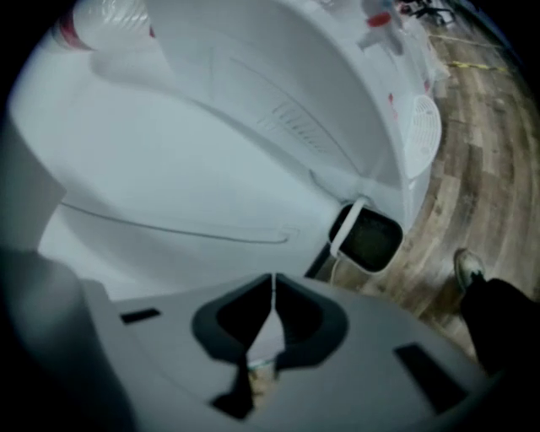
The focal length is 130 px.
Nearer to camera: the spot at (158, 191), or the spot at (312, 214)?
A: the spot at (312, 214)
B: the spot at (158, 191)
B
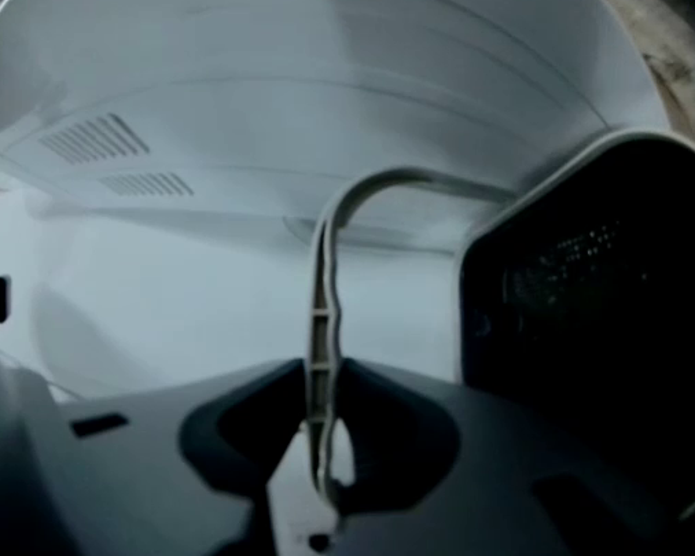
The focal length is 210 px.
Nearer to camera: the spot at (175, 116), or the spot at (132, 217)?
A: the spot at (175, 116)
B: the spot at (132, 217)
A
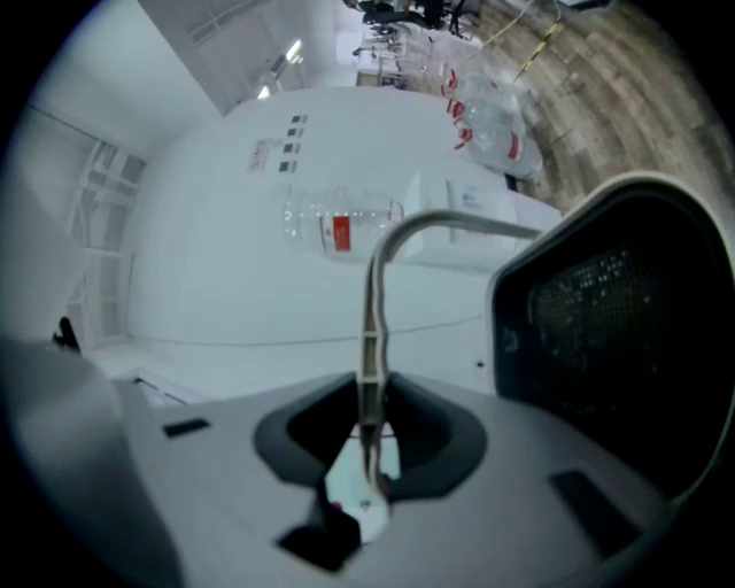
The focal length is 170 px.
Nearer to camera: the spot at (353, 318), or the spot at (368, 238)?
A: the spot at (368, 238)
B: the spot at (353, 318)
A
